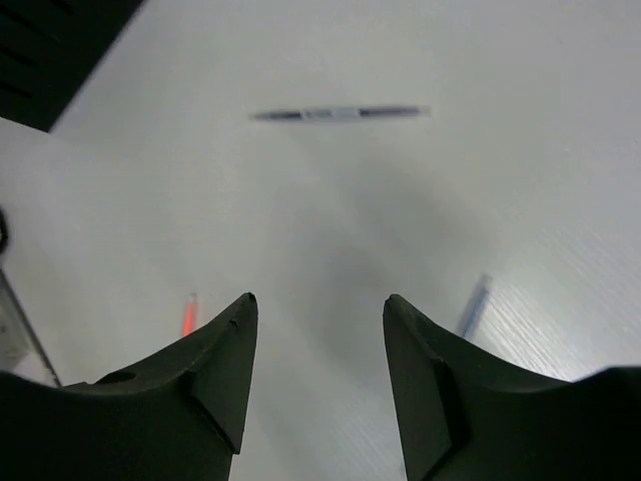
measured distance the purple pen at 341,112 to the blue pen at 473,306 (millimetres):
180
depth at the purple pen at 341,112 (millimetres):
317
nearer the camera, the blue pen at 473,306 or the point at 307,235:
blue pen at 473,306
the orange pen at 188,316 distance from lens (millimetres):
348
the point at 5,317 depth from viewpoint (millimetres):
412
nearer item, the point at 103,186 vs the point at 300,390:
point at 300,390
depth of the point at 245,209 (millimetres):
338
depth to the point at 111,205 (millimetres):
387
